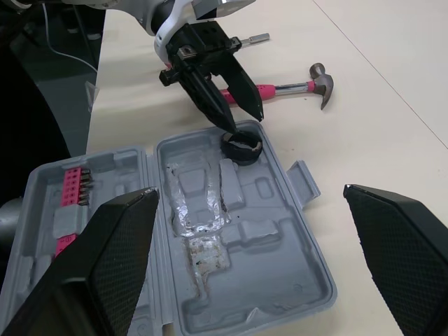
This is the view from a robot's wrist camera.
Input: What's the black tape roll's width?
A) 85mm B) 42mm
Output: B) 42mm
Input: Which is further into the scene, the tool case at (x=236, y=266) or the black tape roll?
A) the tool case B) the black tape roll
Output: B) the black tape roll
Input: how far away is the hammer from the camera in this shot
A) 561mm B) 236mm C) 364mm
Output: C) 364mm
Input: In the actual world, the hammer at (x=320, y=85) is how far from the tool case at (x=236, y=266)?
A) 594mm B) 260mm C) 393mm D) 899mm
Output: B) 260mm
